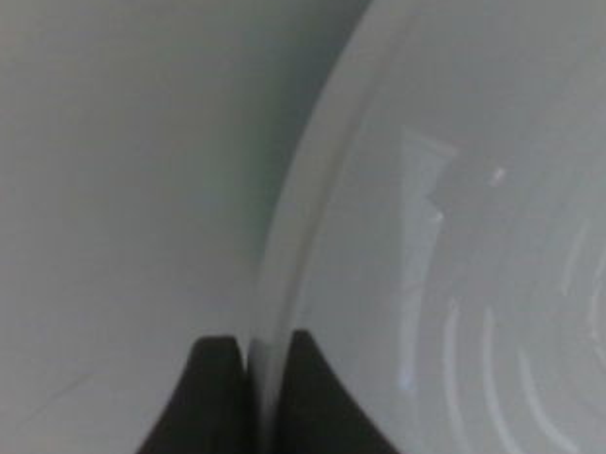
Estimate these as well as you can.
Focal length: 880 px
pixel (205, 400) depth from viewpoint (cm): 9.7
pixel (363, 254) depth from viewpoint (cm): 12.2
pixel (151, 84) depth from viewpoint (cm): 20.6
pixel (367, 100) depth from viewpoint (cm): 11.8
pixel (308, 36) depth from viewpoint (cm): 21.5
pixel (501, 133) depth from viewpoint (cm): 12.1
